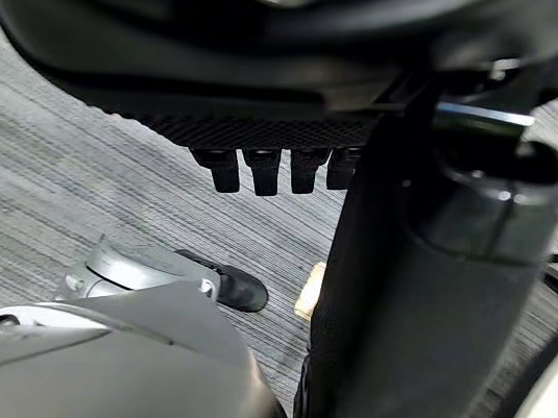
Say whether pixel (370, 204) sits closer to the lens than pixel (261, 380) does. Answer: yes
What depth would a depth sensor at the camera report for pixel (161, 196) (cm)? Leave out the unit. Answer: 57.2
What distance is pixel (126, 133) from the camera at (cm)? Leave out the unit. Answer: 57.4
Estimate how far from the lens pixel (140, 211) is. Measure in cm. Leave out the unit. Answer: 56.2
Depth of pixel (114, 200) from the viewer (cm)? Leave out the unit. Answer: 55.7
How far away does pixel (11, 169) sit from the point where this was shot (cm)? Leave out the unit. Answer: 53.4
